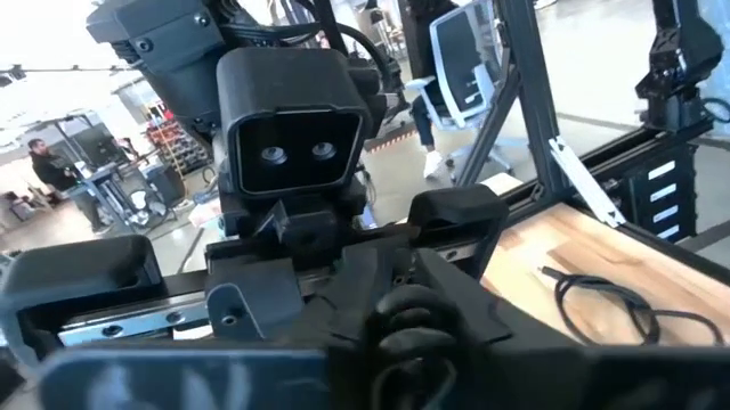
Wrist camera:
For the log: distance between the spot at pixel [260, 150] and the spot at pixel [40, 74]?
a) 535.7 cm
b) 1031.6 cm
a

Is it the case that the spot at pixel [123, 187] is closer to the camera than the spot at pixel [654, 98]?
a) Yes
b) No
b

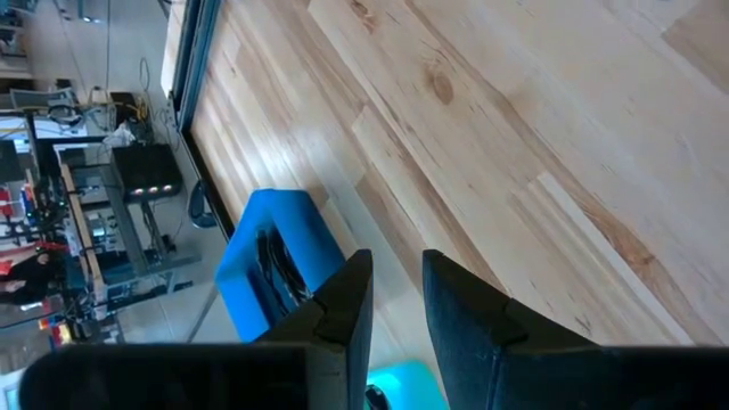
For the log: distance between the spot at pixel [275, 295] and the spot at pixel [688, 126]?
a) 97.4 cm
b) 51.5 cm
b

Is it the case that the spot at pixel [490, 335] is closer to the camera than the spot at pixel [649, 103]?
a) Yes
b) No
a

